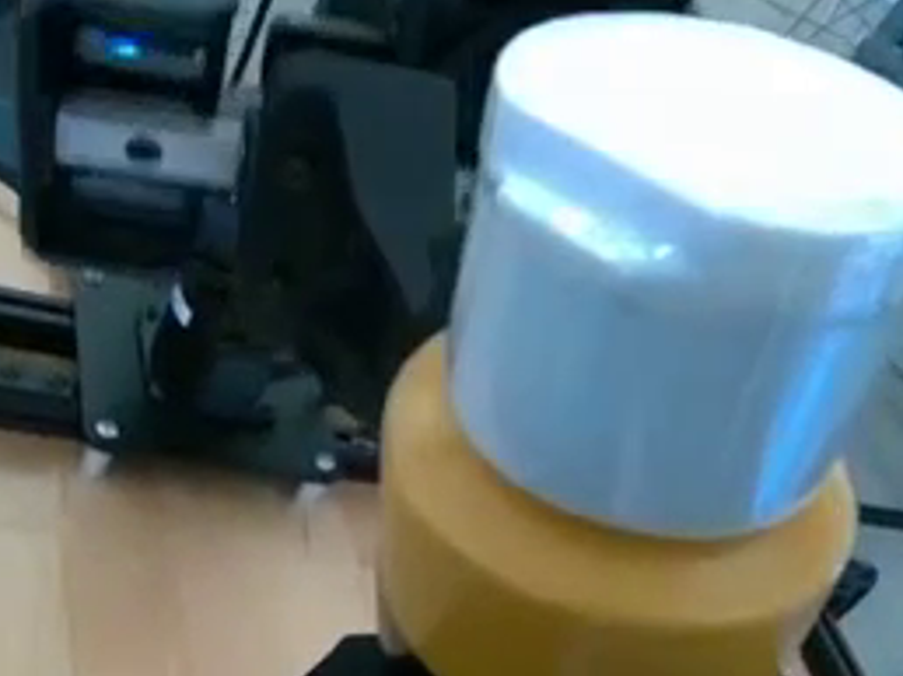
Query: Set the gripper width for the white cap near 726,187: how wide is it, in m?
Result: Around 0.024 metres.
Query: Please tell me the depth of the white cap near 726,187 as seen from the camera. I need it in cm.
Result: Around 5.9 centimetres.
